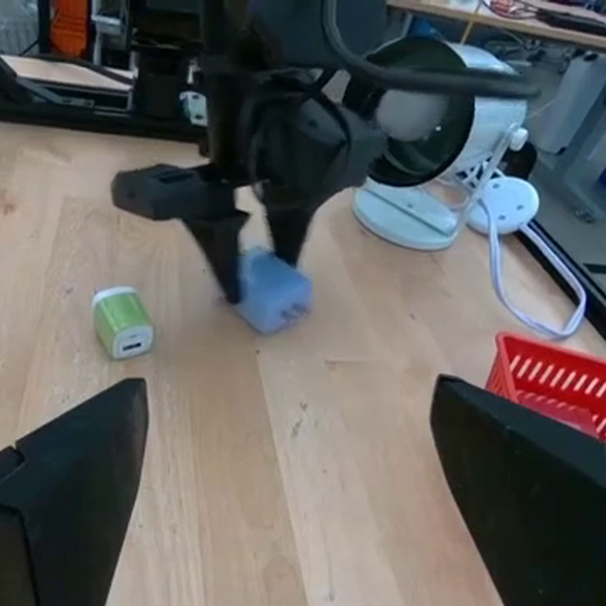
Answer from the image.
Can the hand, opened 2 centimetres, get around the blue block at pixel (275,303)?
No.
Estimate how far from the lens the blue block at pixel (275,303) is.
Roughly 35.5 centimetres.
